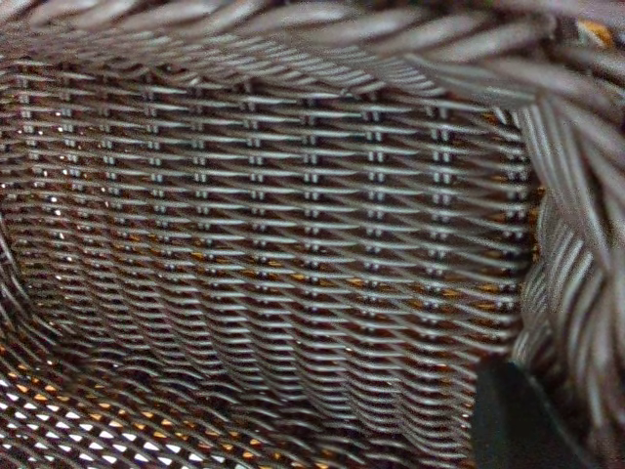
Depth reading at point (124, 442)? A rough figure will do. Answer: Around 262mm
